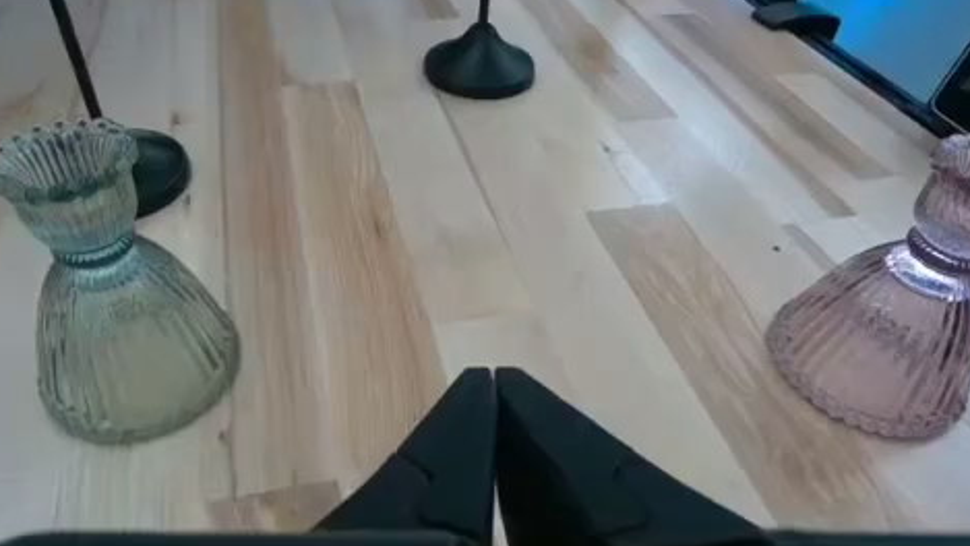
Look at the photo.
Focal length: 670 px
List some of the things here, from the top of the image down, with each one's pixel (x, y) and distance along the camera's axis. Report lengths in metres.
black plastic part: [795, 17], 0.476 m
black plastic part: [162, 168], 0.315 m

